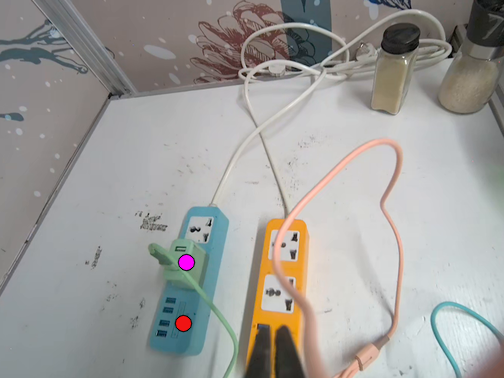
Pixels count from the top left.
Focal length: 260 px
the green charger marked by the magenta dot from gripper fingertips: 18.4cm.
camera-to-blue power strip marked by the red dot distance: 27.3cm.
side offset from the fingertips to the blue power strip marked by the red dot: 9.3cm left.
